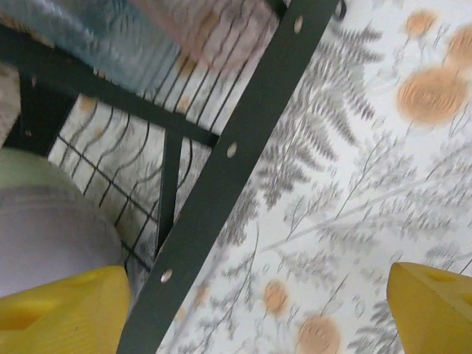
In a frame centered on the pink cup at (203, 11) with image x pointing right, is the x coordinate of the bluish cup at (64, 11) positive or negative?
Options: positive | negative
negative
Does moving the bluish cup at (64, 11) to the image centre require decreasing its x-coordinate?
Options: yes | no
no
